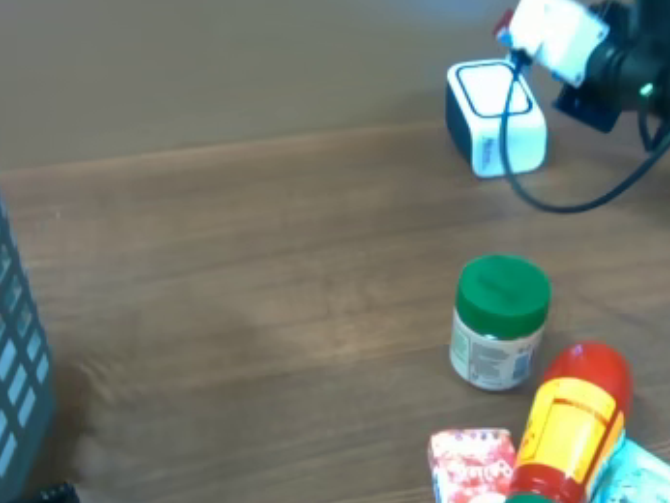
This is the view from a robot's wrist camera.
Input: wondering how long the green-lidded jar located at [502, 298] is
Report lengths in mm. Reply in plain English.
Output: Measured along its longest side, the green-lidded jar located at [502, 298] is about 101 mm.
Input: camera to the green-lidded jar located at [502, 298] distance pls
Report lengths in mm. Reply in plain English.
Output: The green-lidded jar located at [502, 298] is at a depth of 439 mm.
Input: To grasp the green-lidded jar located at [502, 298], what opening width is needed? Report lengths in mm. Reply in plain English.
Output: To fit around the green-lidded jar located at [502, 298], the fingers should spread 63 mm.
